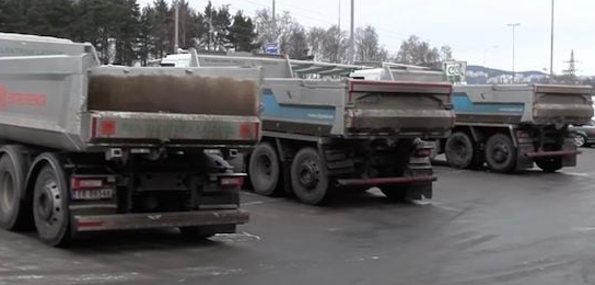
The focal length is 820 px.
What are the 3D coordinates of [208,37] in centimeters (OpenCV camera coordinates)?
(-647, -757, 5935)

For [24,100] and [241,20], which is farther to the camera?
[241,20]

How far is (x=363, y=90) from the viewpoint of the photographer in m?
14.1

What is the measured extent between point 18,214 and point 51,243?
0.97 m

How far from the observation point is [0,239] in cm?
1004

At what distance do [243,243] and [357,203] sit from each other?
507cm

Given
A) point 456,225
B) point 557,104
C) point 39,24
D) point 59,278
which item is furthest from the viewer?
point 39,24

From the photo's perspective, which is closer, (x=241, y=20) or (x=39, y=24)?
(x=39, y=24)

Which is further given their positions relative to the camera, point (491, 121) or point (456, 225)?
point (491, 121)

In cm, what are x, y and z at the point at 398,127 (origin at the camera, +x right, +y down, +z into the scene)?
(176, -26, 1449)

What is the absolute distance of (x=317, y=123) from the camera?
14.4 metres

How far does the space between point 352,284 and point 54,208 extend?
12.2 feet

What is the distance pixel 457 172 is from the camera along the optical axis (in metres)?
22.2

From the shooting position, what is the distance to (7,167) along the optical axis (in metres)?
10.7

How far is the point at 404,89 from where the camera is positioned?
14624mm

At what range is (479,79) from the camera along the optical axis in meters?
55.3

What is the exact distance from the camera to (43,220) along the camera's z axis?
9.81 meters

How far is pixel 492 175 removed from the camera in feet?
70.6

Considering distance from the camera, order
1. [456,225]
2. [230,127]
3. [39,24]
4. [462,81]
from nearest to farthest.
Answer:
[230,127], [456,225], [462,81], [39,24]

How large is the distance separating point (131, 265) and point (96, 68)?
2207 millimetres

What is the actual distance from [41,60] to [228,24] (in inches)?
1979

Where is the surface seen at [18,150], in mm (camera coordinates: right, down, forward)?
(-3570, 106, 10373)

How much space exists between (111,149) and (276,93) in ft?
21.8
